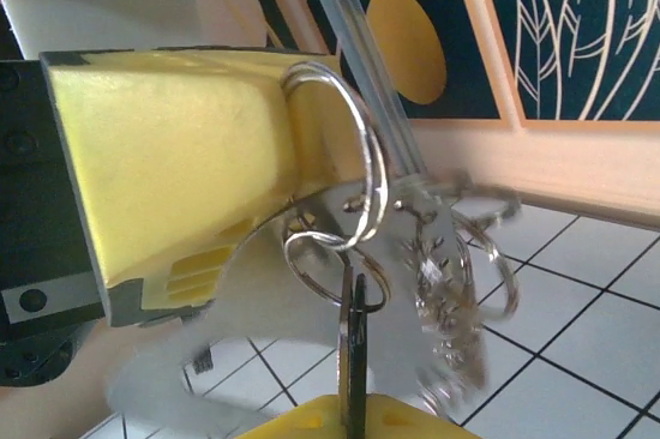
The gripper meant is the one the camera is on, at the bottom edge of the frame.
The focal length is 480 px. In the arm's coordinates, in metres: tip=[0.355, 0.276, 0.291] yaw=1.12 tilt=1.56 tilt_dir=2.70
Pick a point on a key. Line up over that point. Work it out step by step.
Key: at (354, 317)
Spot straight below the gripper: (355, 424)
Offset right in the picture ≈ 0.010 m
Offset up in the picture ≈ 0.000 m
Picture right, in the arm's axes = (cos(yaw), sin(yaw)) = (cos(1.12), sin(1.12)) = (0.436, 0.900)
Picture up, in the arm's axes = (-sin(yaw), cos(yaw)) = (-0.900, 0.436)
Move = offset right × picture right + offset up × picture up = 0.010 × (0.436, 0.900) + 0.000 × (-0.900, 0.436) = (0.004, 0.009) m
Target = tip + move = (0.355, 0.276) + (0.004, 0.009) = (0.359, 0.285) m
Distance to move = √(0.004² + 0.009²) = 0.010 m
Lined up before moving (within 0.02 m)? 0.010 < 0.02, so yes
